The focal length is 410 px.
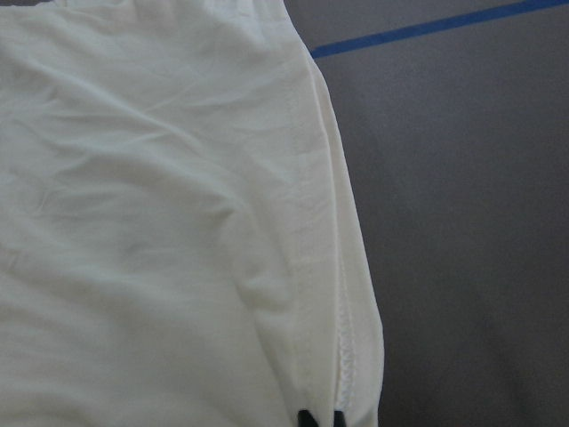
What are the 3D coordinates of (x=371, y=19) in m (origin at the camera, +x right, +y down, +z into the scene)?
(0.062, -0.140, 0.299)

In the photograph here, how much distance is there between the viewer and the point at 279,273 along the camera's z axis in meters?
0.215

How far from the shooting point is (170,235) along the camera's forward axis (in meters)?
0.251

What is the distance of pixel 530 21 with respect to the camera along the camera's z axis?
0.276 meters

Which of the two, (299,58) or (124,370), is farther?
(299,58)

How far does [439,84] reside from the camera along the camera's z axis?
10.59 inches

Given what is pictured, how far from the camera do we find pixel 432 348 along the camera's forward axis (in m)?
0.211

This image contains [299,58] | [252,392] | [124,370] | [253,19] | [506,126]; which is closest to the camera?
[252,392]

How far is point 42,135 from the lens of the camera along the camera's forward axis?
29.6 centimetres

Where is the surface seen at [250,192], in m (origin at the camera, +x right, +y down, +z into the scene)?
(-0.021, -0.012, 0.244)

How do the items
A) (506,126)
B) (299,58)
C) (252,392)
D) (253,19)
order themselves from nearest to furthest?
(252,392)
(506,126)
(299,58)
(253,19)

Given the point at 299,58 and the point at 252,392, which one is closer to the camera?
the point at 252,392

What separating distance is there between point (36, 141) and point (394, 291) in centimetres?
26.6

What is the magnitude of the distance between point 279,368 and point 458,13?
10.40 inches

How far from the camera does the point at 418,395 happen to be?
204 millimetres

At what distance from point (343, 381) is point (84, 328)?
15.9cm

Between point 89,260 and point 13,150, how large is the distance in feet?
0.374

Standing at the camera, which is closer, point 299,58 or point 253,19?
point 299,58

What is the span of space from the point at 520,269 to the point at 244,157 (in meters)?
0.169

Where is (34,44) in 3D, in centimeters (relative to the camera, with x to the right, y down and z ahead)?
(-20.4, -13.6, 33.3)

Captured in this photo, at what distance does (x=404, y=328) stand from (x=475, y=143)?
12.0 cm

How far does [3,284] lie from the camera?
25.1cm

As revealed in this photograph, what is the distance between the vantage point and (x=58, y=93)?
307 mm
